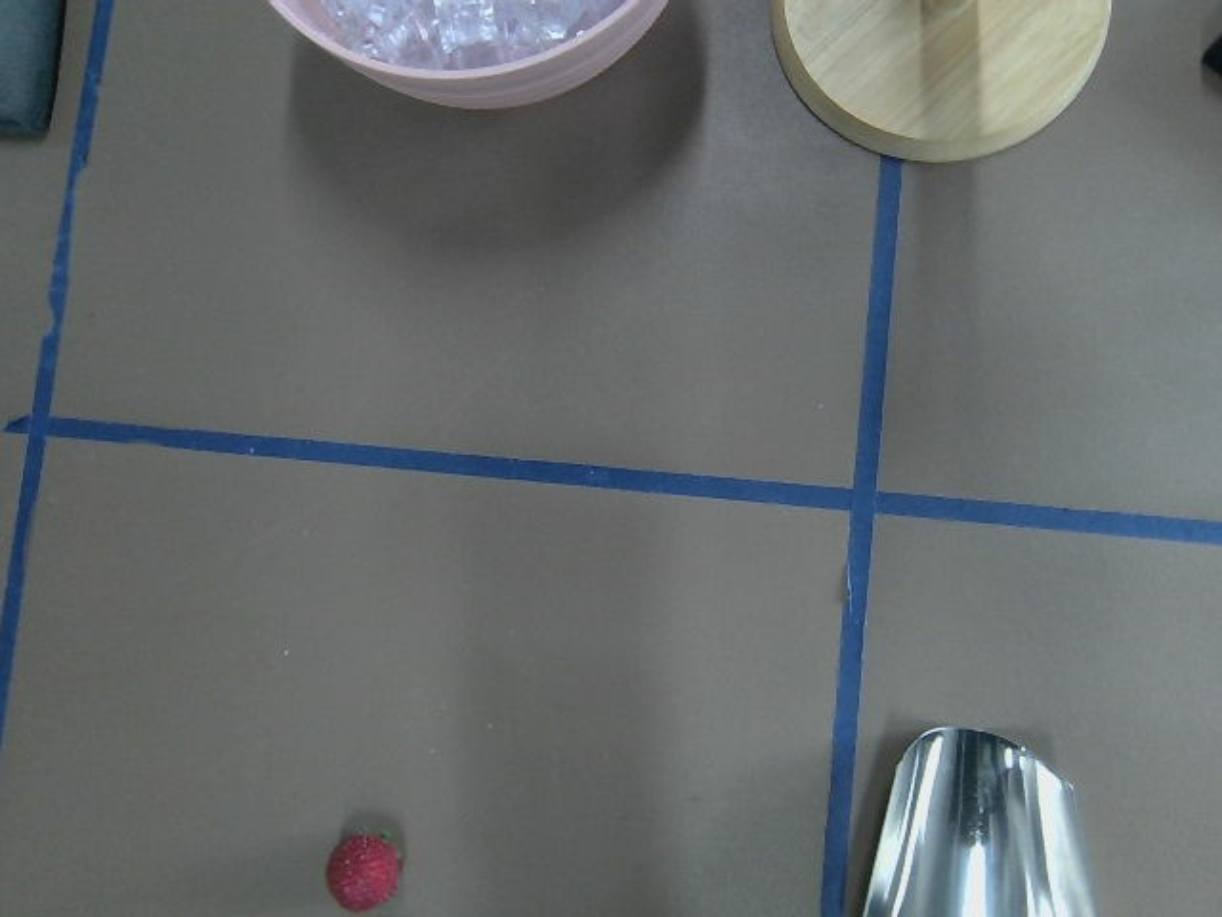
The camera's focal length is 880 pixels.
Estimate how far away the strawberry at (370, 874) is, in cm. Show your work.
Physical size ≈ 3.1 cm
Endpoints: (327, 874), (400, 874)
Apparent size = 400 − 327 = 73 px
Distance from the camera = focal length × physical size ÷ apparent size = 880 × 3.1 ÷ 73 = 37.4 cm
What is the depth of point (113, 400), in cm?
43.2
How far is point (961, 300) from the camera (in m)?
0.397
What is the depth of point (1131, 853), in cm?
37.2
